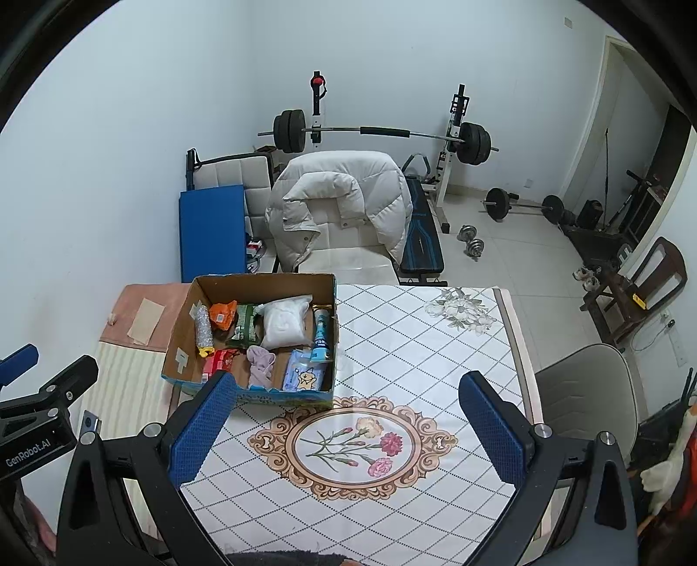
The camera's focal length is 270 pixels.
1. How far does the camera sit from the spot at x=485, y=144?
1406 mm
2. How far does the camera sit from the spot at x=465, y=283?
1585 mm
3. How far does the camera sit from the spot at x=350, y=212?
1018 mm
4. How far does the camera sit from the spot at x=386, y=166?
911 mm
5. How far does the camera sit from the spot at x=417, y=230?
1661 mm
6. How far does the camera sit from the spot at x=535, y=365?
1222 mm
